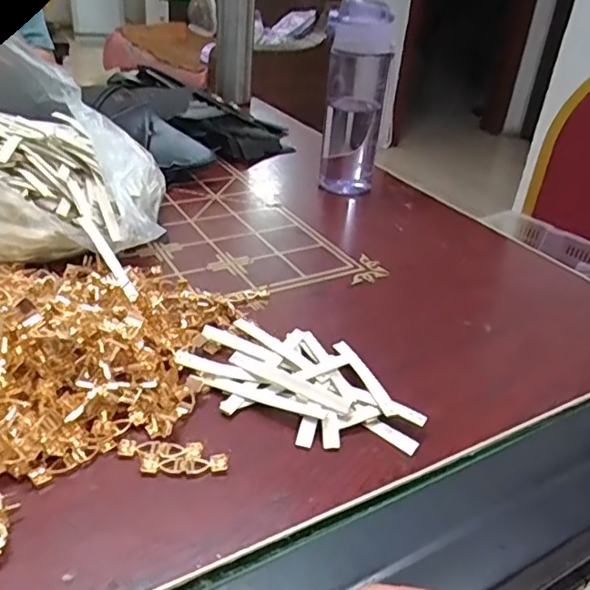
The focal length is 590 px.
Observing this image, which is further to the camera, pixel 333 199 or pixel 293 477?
pixel 333 199

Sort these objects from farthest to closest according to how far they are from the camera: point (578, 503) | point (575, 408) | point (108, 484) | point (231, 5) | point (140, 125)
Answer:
point (231, 5) → point (140, 125) → point (575, 408) → point (578, 503) → point (108, 484)

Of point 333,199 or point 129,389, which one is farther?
point 333,199

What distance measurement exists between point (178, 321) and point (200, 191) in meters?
0.30

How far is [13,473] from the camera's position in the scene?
1.093 ft

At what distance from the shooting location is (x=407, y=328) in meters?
0.51

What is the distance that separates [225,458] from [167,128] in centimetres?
51.2

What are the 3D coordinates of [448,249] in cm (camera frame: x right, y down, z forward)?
(16.7, -4.9, 64.3)

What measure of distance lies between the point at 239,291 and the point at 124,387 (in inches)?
6.63

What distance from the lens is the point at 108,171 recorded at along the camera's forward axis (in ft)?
1.69

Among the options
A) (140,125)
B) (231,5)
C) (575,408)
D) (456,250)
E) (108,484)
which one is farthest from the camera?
(231,5)

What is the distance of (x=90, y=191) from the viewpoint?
0.58 metres

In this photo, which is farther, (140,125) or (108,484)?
(140,125)

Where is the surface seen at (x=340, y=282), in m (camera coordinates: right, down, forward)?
(0.043, -0.012, 0.552)

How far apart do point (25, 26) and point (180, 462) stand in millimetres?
1114

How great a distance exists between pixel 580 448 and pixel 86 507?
12.82 inches

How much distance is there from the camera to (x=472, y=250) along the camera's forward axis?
2.117ft

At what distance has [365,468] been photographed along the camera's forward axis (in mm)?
368

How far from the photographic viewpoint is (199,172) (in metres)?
0.76

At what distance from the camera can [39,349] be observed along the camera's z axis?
1.206 ft

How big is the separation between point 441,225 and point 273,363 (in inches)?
13.43

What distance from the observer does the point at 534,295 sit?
2.000 ft

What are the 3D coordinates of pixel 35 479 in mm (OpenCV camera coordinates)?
(-149, 106, 335)
